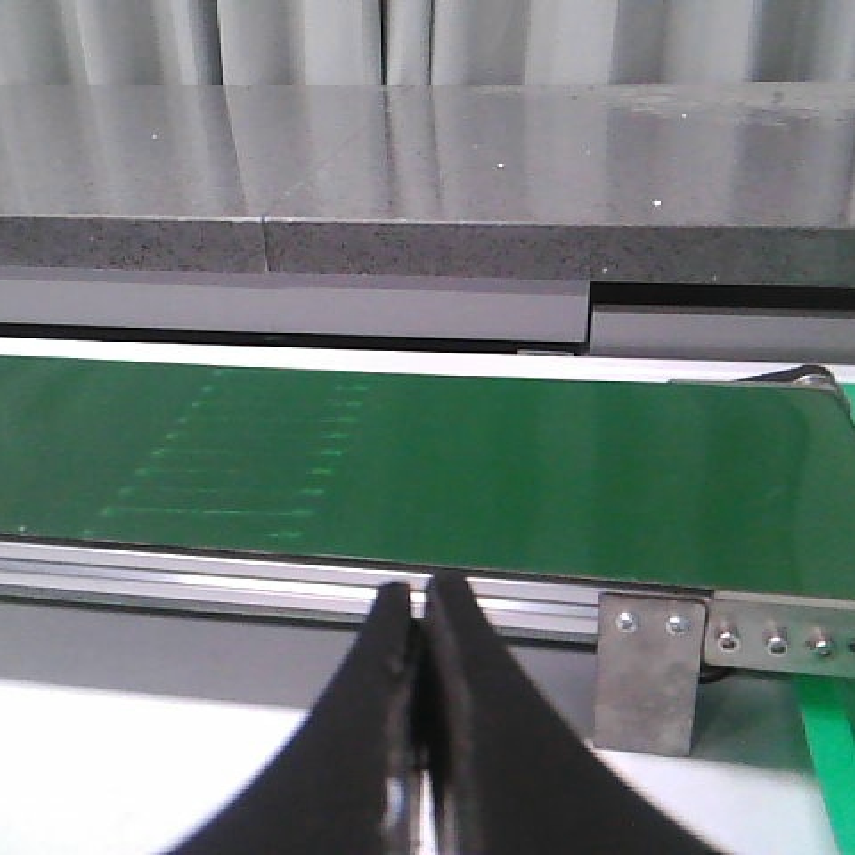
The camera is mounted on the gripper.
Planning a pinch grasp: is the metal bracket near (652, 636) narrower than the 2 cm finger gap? No.
